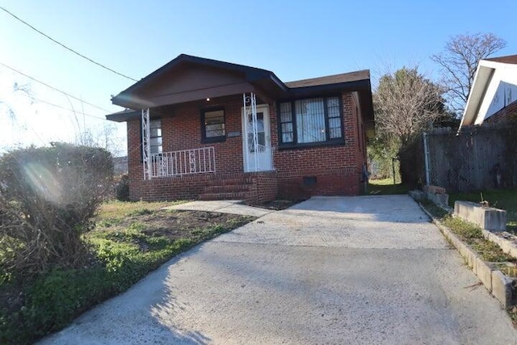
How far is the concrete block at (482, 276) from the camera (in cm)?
393.4
